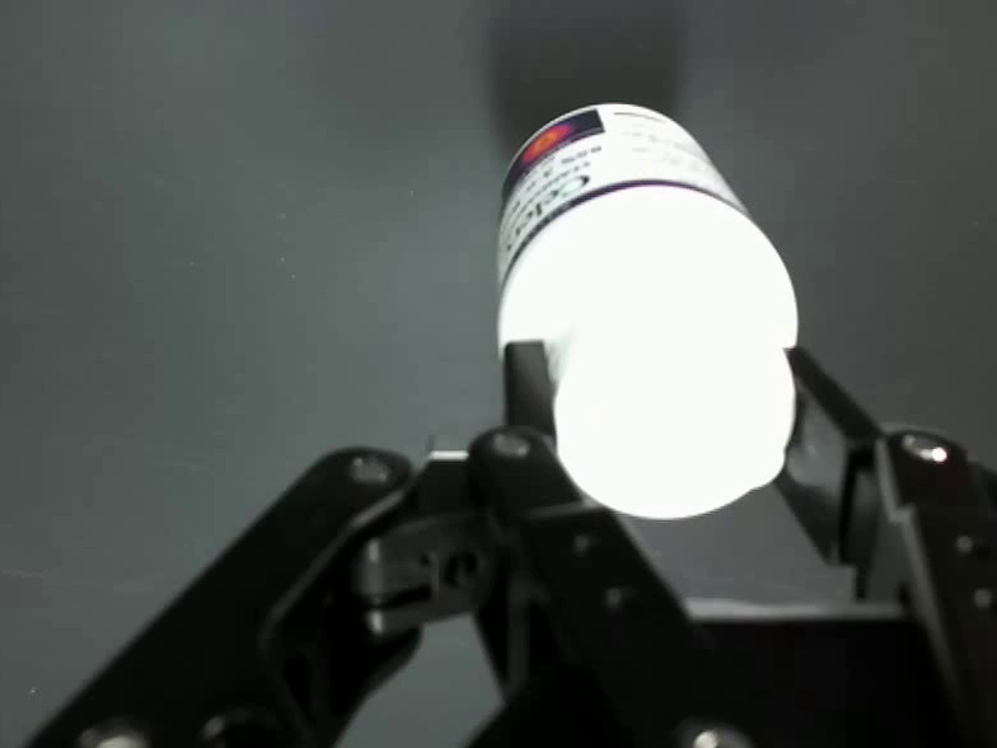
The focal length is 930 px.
> What distance is the bottle from the camera at?
15.6 centimetres.
> How wide is the bottle where the fingers would close on it?
4.5 centimetres.
